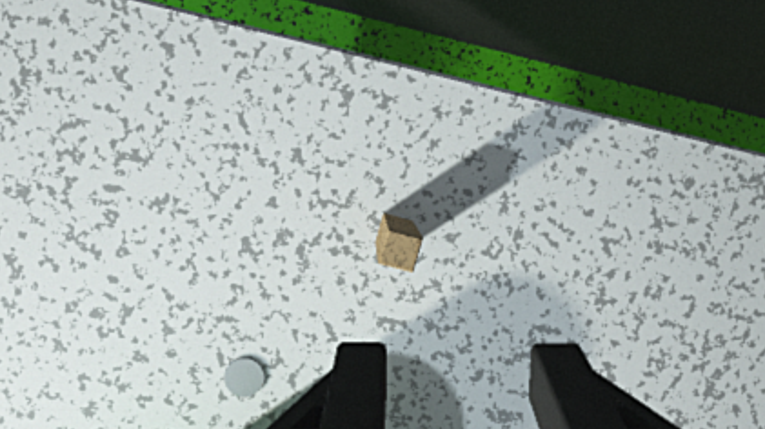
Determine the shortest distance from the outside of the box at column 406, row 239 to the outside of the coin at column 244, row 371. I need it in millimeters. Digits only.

79

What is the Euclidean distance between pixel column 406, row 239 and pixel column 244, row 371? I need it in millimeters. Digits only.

113

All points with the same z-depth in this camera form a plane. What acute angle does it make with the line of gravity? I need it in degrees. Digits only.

83

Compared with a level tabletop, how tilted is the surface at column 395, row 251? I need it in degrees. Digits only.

1

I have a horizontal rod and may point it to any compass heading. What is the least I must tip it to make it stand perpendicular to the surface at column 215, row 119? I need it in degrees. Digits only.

90

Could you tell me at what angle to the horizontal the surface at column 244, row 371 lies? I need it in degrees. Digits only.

0

